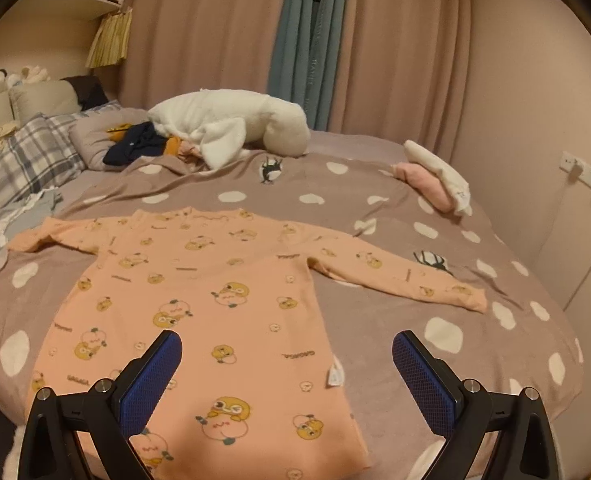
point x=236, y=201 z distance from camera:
55.0 centimetres
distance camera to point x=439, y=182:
66.2 centimetres
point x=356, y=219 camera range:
54.0 centimetres
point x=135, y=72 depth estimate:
102.3 centimetres
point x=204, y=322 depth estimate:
25.3 centimetres
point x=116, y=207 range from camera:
47.0 centimetres
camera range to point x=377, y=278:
37.2 centimetres
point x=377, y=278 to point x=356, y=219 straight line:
19.8 centimetres
